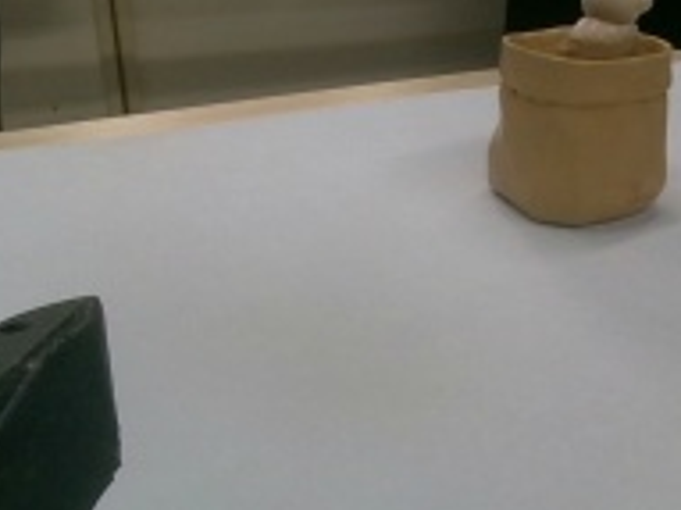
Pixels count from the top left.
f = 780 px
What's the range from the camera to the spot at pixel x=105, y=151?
The depth is 430 millimeters.
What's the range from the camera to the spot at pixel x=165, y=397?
The depth is 249 millimeters.
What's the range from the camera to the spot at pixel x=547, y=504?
The depth is 207 millimeters.
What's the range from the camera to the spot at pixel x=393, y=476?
The depth is 218 millimeters.
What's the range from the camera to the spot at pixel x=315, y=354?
The depth is 269 millimeters.
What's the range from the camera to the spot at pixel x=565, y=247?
The depth is 337 millimeters.
